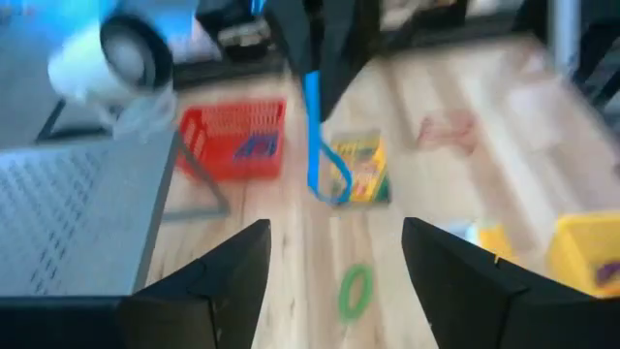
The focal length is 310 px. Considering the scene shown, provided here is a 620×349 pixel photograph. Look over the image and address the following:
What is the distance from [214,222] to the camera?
16.09 inches

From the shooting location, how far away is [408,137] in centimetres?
44.1

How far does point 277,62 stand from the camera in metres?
0.554

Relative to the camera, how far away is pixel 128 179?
26.3 cm

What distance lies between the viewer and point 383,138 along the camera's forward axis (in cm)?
44.6

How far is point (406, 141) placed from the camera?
1.437ft

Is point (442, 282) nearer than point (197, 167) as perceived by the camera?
Yes

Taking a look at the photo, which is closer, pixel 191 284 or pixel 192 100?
pixel 191 284

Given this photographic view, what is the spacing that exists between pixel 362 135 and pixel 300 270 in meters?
0.213

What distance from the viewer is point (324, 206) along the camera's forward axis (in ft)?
1.307

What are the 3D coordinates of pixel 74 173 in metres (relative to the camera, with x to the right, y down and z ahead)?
(-0.212, -0.004, 0.277)

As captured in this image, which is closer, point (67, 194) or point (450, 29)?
point (67, 194)

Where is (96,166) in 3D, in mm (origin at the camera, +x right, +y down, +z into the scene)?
(-193, -10, 278)

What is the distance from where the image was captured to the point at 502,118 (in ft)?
1.428

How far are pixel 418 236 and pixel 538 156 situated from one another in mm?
396

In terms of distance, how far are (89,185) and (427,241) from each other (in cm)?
28.5

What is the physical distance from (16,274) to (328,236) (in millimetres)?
278

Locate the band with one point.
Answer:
[312,115]
